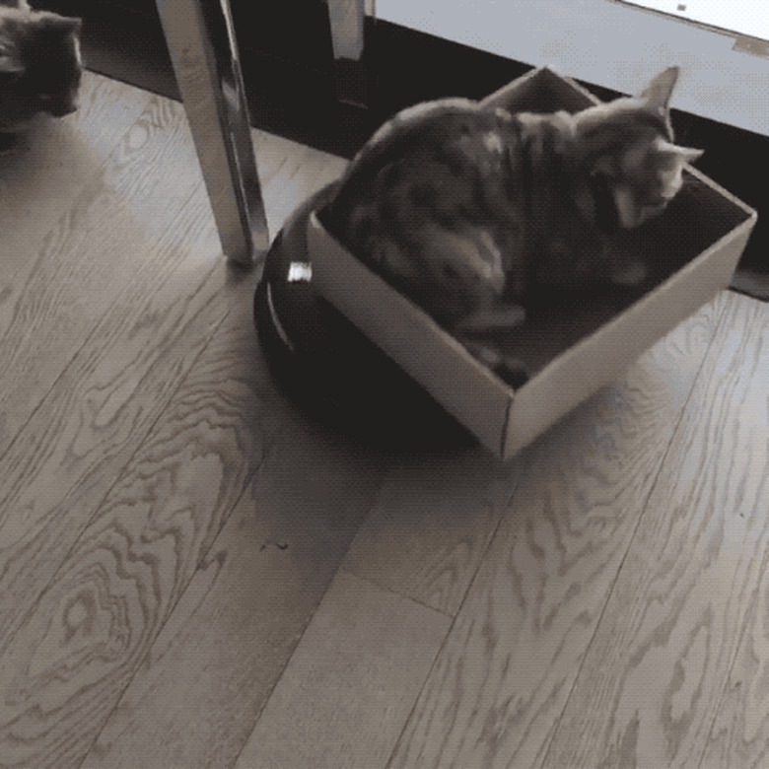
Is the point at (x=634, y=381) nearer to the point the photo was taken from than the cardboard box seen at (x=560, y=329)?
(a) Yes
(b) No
b

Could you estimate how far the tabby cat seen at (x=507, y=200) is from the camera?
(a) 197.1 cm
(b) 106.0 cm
b

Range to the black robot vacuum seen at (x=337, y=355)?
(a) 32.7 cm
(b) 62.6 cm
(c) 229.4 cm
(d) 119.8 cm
d

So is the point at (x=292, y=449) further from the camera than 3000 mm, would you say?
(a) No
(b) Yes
a

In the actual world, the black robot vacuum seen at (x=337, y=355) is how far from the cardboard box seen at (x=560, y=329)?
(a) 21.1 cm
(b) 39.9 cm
a

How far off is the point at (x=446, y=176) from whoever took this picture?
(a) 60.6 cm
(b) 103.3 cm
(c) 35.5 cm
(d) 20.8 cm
b

